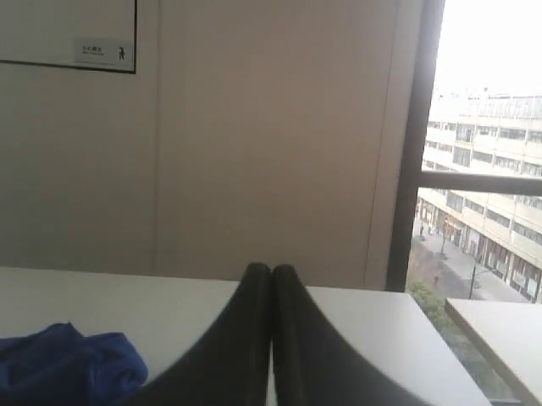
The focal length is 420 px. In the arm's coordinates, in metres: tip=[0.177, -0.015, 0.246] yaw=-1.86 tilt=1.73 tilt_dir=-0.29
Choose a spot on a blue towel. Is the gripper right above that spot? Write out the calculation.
Blue towel: at (68, 365)
Where the gripper would land: below the picture
Gap right in the picture ≈ -0.173 m
Gap up in the picture ≈ 0.238 m
Picture right, in the arm's axes = (cos(yaw), sin(yaw)) = (cos(-1.86), sin(-1.86)) = (-0.285, -0.958)
Picture up, in the arm's axes = (-sin(yaw), cos(yaw)) = (0.958, -0.285)
Move = gap right × picture right + gap up × picture up = -0.173 × (-0.285, -0.958) + 0.238 × (0.958, -0.285) = (0.277, 0.098) m
Target = tip + move = (0.177, -0.015) + (0.277, 0.098) = (0.454, 0.083) m
Distance to move = √(0.277² + 0.098²) = 0.294 m
Lined up (within 0.02 m)? 0.294 ≥ 0.02, so no
